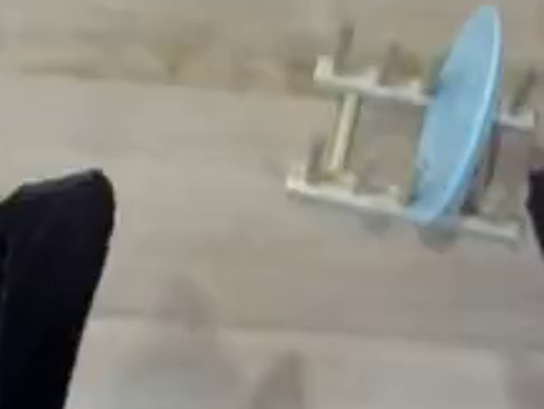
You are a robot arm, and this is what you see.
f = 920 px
Is the surface at (101, 161) more distant from the camera than 940 mm? No
how far the surface at (101, 161) from the surface at (174, 63)
Measure in millimetres. 72 mm
Quick one: depth of the surface at (266, 161) in millimetres? 513 mm
The surface at (409, 292) — depth in millimetres? 490 mm
Can you tell if the surface at (404, 6) is more than 300 mm away from the camera? Yes
